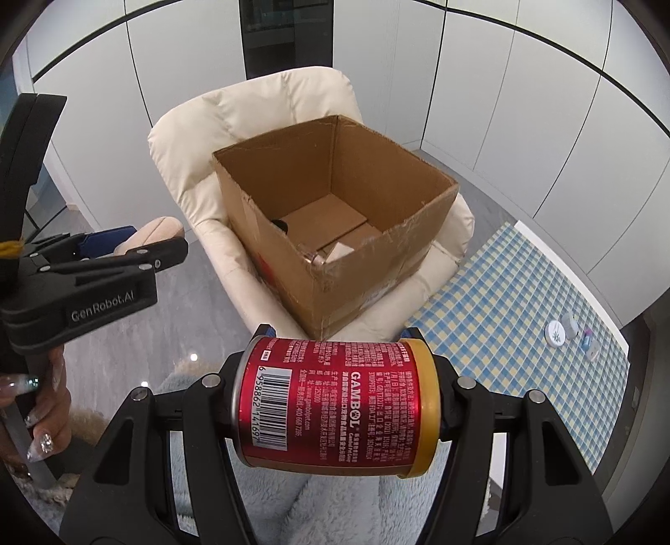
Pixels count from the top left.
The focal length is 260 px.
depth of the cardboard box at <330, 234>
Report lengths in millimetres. 545 mm
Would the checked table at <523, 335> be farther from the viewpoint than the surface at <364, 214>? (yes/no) No
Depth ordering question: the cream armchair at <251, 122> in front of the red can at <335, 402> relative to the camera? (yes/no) No
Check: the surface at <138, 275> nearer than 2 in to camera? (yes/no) No
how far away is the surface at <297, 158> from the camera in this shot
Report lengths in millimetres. 488 mm
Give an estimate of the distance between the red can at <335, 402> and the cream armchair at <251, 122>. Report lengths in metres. 0.567 m
